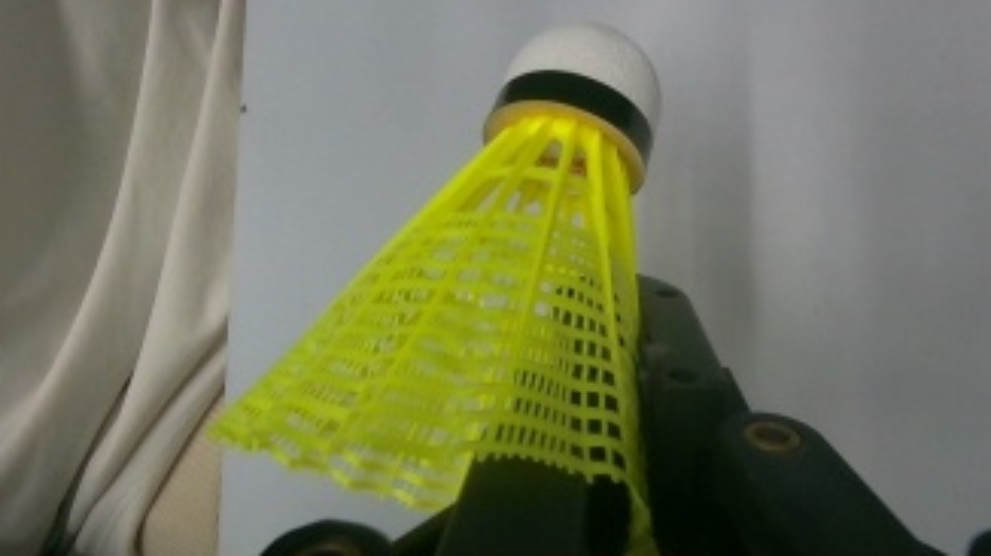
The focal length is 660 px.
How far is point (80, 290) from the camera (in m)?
0.222
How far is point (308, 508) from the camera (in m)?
0.185
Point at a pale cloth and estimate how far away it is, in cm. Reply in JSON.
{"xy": [74, 34], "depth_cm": 22.0}
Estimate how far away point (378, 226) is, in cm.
19.1
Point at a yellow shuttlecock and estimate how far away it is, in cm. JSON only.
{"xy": [463, 363], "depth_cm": 7.3}
